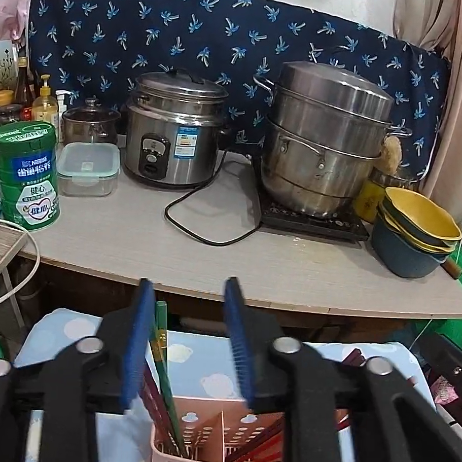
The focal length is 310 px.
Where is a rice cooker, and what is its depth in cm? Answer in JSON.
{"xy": [177, 116], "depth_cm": 68.2}
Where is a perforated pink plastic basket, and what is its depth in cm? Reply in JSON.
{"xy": [214, 428], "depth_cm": 25.5}
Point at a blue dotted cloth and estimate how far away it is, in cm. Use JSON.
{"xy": [200, 361], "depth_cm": 41.9}
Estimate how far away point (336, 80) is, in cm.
52.6
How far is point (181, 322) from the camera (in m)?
0.600
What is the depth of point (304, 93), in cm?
57.6
